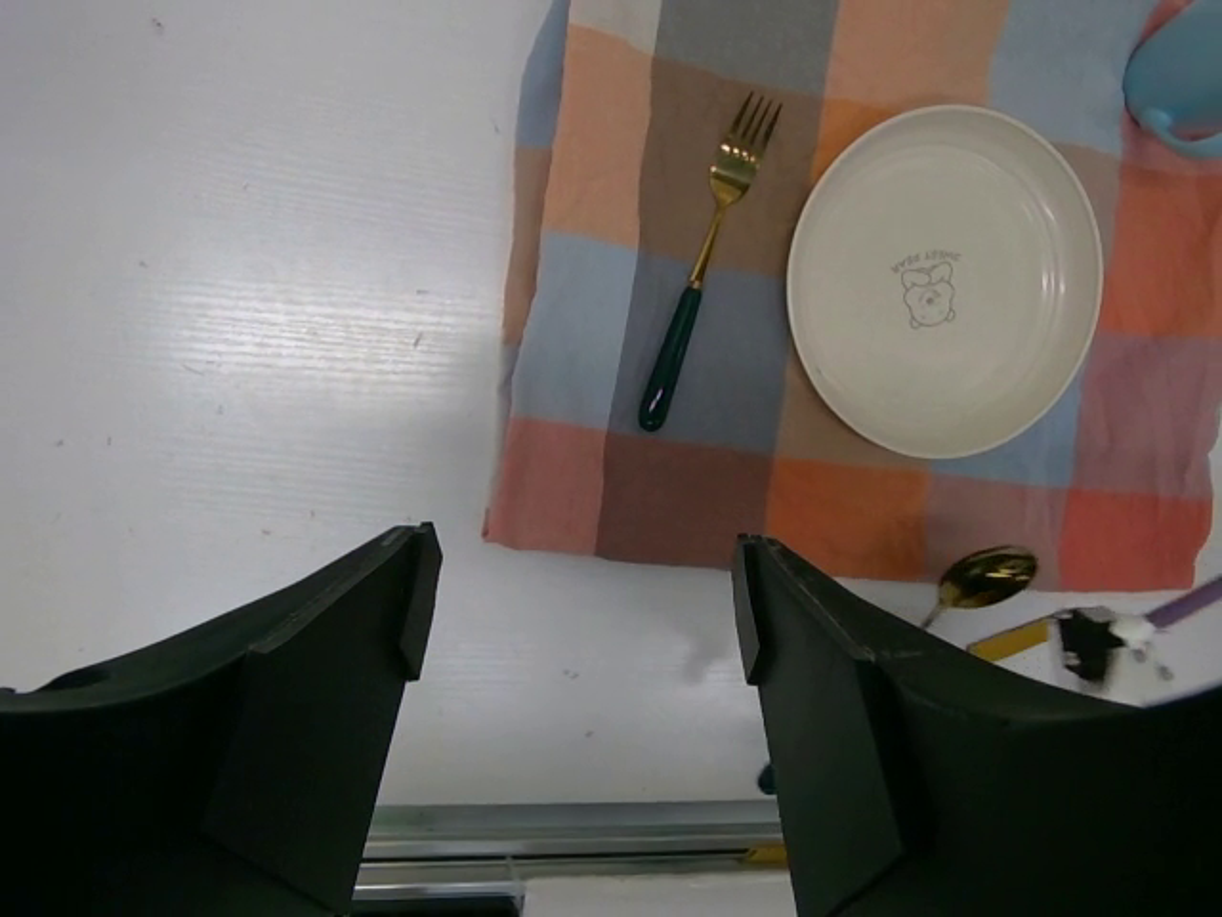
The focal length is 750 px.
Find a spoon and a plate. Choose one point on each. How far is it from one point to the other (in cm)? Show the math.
Spoon: at (990, 574), depth ≈ 46.3 cm
Plate: at (948, 253), depth ≈ 44.6 cm
Offset in the image plane ≈ 19.7 cm
Depth offset = 46.3 − 44.6 = 1.7 cm
Total distance = √(offset in the image plane² + depth offset²) = √(19.7² + 1.7²) = 19.8 cm
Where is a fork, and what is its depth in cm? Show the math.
Position in the image: (736, 163)
Edge pixels: (640, 422), (762, 96)
Span in the image = √((762 − 640)² + (422 − 96)²) = 348 px
True span ≈ 19.1 cm
Depth = focal length × true span ÷ span in the image = 750 × 19.1 ÷ 348 = 41.2 cm
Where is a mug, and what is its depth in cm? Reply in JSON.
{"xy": [1173, 75], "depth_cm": 42.5}
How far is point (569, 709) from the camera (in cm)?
45.1
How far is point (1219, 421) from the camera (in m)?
0.493
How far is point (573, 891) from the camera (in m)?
0.459
